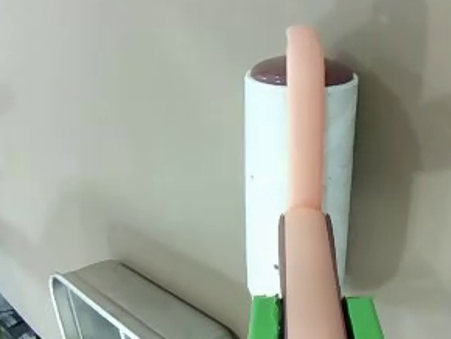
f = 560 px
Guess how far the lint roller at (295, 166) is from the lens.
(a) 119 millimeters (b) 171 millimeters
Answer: b
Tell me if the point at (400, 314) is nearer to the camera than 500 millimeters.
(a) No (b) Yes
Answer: b
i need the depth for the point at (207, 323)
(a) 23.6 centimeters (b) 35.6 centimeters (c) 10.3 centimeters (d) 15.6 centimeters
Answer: b
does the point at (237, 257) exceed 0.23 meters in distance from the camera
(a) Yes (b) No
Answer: a
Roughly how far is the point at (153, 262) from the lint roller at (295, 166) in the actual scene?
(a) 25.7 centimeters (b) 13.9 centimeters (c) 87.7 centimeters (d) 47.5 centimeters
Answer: a
